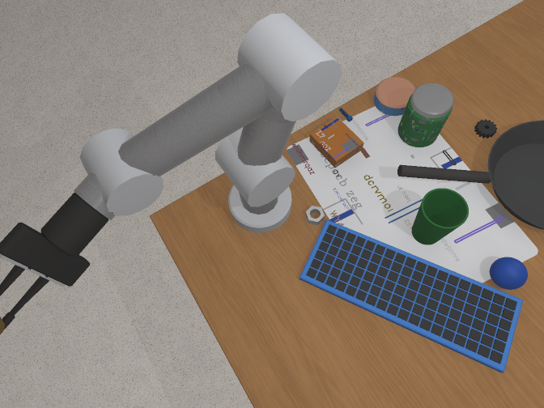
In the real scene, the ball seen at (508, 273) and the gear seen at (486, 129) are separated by 322 millimetres, point to point.
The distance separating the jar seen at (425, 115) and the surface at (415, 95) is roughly 44 millimetres.
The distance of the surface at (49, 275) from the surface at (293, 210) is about 461 millimetres.
